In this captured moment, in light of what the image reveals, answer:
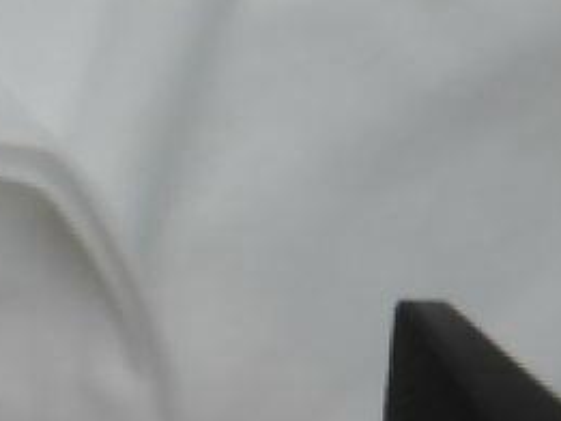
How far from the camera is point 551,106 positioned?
260 millimetres

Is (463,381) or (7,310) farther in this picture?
(7,310)

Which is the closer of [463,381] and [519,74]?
[463,381]

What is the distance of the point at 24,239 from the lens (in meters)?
0.218

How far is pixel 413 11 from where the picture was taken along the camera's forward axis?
0.811 ft

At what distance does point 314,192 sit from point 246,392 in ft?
0.151

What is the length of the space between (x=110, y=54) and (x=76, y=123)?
17 millimetres

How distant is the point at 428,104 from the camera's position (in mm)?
250

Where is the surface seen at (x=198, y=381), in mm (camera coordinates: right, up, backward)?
(-18, -37, -233)

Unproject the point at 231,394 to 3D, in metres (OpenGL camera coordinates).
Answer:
(-0.011, -0.039, -0.236)

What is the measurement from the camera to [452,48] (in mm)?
251

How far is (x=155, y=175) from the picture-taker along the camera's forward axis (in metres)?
0.227

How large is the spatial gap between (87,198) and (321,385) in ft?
0.220

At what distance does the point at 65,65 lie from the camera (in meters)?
0.219

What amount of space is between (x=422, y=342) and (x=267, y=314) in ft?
0.429

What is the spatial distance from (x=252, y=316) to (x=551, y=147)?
0.272ft

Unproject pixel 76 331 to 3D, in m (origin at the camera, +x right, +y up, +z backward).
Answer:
(-0.043, -0.025, -0.223)

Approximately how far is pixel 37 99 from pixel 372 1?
0.265 ft

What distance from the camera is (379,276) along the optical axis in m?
0.247

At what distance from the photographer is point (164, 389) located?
0.755 feet
